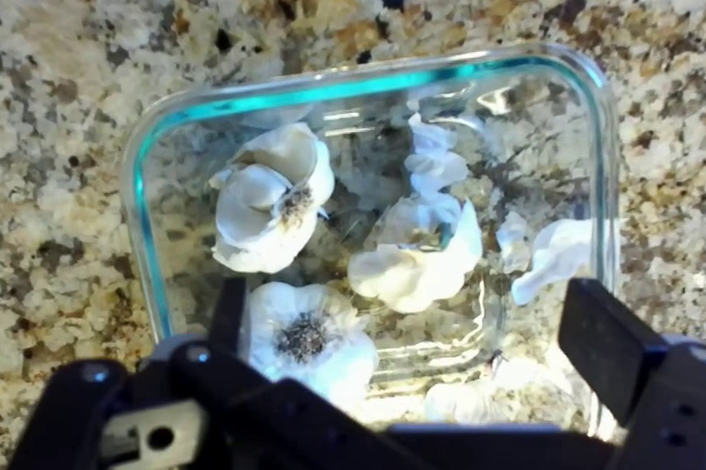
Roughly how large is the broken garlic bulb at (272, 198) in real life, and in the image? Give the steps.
Real span ≈ 6.5 cm
Edge pixels: (215, 257), (325, 144)
Span in the image = √((325 − 215)² + (257 − 144)²) = 158 px
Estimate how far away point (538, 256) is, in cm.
26.0
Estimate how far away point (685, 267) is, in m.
0.264
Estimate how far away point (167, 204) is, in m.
0.255
